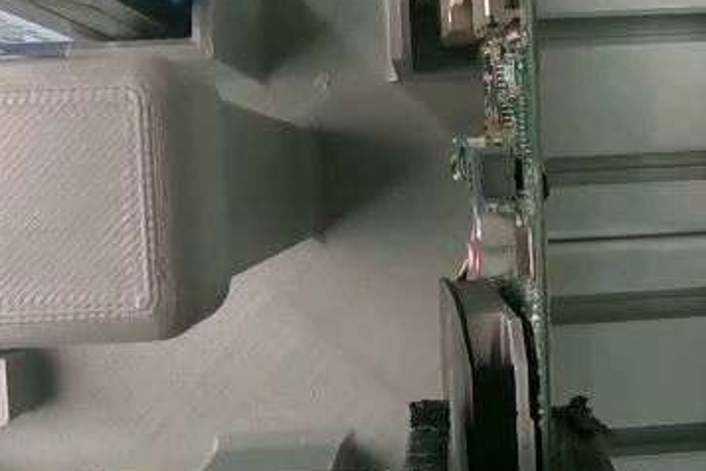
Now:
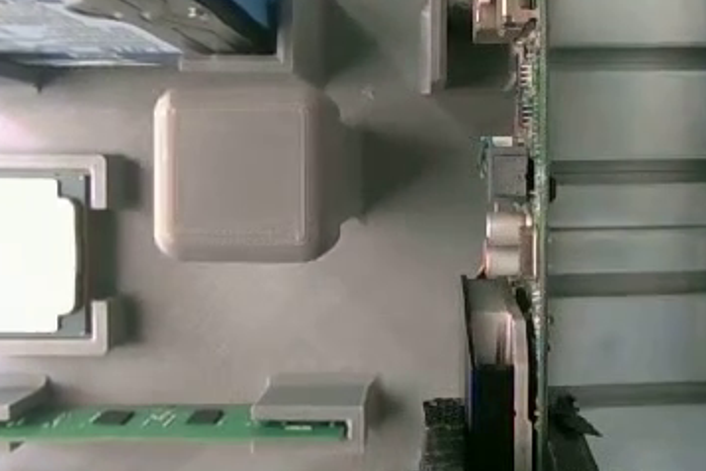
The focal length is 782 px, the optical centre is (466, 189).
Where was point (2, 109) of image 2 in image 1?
out of view
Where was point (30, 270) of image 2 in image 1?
out of view
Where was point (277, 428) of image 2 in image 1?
out of view
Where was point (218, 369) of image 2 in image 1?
[156, 433]
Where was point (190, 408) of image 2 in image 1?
out of view
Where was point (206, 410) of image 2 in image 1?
out of view
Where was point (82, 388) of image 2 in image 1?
out of view
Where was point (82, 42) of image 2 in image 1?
out of view
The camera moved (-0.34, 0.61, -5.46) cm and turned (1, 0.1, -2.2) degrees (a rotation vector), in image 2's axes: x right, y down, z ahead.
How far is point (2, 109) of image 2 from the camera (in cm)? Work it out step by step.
In image 1: out of view, so can't triangulate
Estimated depth ≈ 26.0 cm
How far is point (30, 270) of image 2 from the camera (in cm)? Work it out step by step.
In image 1: out of view, so can't triangulate
Estimated depth ≈ 24.8 cm
